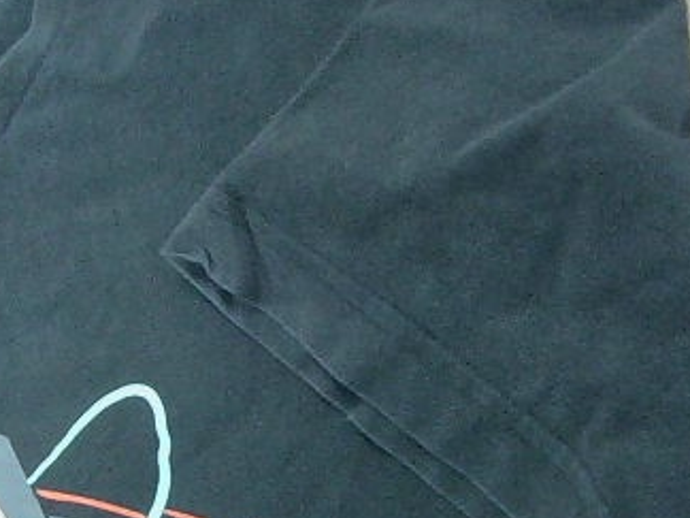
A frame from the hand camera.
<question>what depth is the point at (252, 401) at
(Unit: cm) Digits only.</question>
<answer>27.7</answer>
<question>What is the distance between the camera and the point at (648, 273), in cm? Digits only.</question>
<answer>21.5</answer>
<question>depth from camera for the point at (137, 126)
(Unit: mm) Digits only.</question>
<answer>317</answer>
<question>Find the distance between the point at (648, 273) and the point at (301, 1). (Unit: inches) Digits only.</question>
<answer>5.5</answer>
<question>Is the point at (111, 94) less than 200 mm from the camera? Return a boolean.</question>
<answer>false</answer>
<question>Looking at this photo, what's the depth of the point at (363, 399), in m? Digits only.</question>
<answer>0.260</answer>
